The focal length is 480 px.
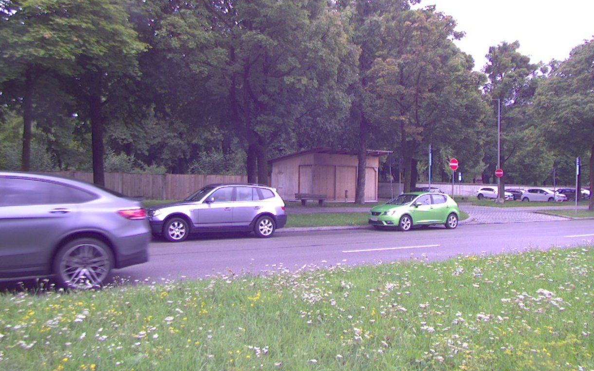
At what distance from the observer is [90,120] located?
2232cm

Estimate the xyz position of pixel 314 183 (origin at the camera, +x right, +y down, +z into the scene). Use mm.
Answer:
(1283, -186, 34468)

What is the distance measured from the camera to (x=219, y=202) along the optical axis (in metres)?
14.1

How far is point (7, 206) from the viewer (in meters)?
6.08

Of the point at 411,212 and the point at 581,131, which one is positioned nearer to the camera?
the point at 411,212

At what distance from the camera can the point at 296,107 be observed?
21830 millimetres

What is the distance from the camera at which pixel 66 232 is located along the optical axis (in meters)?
6.38

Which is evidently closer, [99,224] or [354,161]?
[99,224]

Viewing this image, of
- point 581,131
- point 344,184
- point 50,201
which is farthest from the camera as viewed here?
point 344,184

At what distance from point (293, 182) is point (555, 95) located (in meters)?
18.4

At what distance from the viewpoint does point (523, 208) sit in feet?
97.8

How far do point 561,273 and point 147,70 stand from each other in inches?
779

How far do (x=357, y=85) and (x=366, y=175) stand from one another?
11.4 m

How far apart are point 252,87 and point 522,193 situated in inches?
1376

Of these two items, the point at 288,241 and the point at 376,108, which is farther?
the point at 376,108

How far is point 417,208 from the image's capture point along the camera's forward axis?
18.3 m

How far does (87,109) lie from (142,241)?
19998mm

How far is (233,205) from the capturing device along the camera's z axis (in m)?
14.4

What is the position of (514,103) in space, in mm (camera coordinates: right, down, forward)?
(19865, -7195, 43555)

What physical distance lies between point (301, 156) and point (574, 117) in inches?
699

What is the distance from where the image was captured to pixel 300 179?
116ft

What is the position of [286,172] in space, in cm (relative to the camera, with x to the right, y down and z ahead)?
(-86, -94, 3709)

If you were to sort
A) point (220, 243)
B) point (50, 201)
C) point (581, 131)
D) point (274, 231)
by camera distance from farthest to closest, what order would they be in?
point (581, 131) > point (274, 231) > point (220, 243) > point (50, 201)
